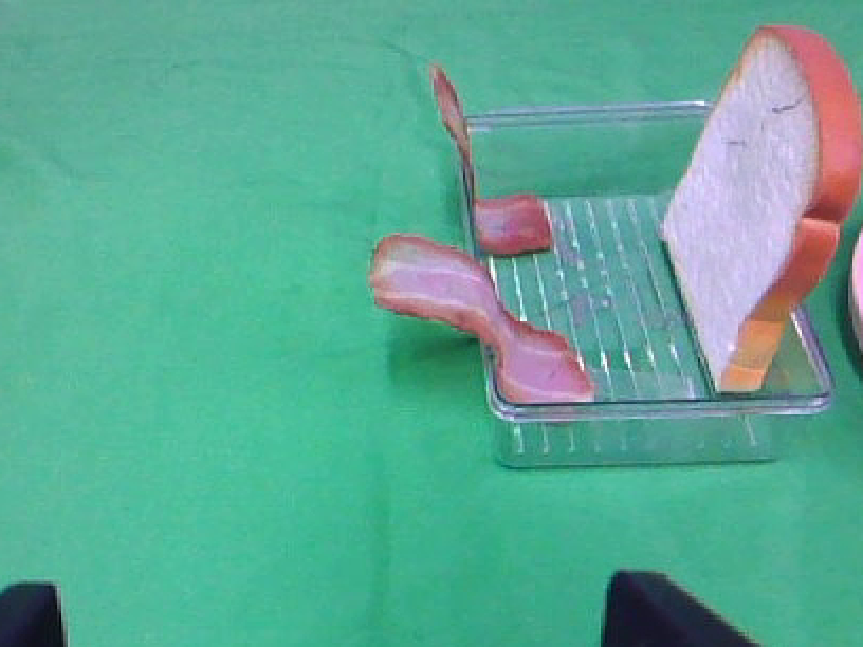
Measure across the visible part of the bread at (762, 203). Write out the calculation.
True size ~ 13.4 cm
Edge pixels: (699, 341), (833, 51)
Size in pixels = sqrt((833 - 699)**2 + (341 - 51)**2) = 319 px
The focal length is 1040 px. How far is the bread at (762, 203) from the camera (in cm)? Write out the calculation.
Distance = focal length * true size / size in pixels = 1040 * 13.4 / 319 = 43.7 cm
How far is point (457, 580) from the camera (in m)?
0.414
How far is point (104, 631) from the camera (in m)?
0.406
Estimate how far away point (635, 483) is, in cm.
43.9
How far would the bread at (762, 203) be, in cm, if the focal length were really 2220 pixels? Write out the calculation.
Distance = focal length * true size / size in pixels = 2220 * 13.4 / 319 = 93.3 cm
